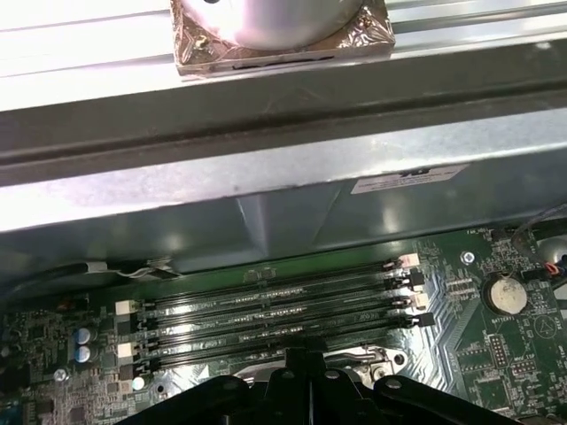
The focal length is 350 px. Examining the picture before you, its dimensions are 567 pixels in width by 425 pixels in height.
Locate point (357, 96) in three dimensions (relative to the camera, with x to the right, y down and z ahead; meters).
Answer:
(0.012, -0.019, 0.054)

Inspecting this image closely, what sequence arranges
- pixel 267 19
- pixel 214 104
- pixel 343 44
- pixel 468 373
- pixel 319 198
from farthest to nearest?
1. pixel 343 44
2. pixel 267 19
3. pixel 468 373
4. pixel 319 198
5. pixel 214 104

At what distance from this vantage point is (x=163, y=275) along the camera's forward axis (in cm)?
19.5

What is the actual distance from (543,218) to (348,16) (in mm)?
189

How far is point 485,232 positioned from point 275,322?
13.4 centimetres

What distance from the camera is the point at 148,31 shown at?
10.45 inches

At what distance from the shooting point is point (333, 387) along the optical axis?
0.106 metres

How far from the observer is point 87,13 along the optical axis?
0.884 feet

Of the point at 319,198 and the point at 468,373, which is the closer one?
the point at 319,198

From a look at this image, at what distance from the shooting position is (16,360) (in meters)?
0.183

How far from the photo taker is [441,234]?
20.4 centimetres

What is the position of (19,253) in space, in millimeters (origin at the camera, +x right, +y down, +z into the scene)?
(-90, 13, 118)

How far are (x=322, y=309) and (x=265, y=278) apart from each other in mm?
36

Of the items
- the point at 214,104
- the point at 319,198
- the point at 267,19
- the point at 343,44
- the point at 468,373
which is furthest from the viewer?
the point at 343,44

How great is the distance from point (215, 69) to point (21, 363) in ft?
0.714

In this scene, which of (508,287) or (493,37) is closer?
(508,287)

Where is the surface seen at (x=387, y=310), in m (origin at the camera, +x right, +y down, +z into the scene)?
(0.057, 0.051, 0.192)

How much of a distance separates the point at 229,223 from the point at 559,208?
18.2 cm

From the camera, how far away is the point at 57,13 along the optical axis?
0.269 m

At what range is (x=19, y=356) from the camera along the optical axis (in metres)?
0.185

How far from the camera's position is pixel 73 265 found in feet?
0.480

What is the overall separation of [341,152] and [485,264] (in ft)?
0.614
